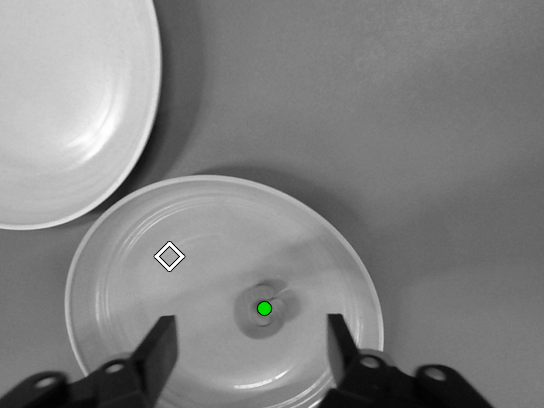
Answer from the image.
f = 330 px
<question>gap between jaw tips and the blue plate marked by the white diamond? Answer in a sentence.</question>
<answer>The straight-line distance between the gripper tips and the blue plate marked by the white diamond is 88 mm.</answer>
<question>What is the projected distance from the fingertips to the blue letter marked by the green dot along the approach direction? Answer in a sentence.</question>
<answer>Moving straight along its axis, the tool tip reaches the level of the blue letter marked by the green dot after 53 mm.</answer>
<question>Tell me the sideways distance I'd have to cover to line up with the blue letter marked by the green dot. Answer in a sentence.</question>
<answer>The side-to-side move that centers the gripper on the blue letter marked by the green dot is 5 mm right.</answer>
